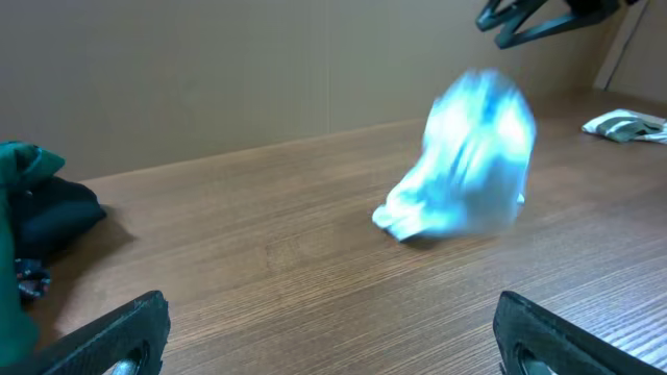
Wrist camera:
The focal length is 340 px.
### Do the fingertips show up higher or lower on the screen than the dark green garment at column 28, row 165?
The fingertips are lower in the picture.

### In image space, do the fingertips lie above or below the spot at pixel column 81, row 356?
In the image, the fingertips are above the spot at pixel column 81, row 356.

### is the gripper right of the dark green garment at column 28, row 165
yep

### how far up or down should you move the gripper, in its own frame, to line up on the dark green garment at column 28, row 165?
Move 2.3 in down.

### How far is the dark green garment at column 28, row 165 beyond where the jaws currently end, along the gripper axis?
About 9.9 in, forward only.

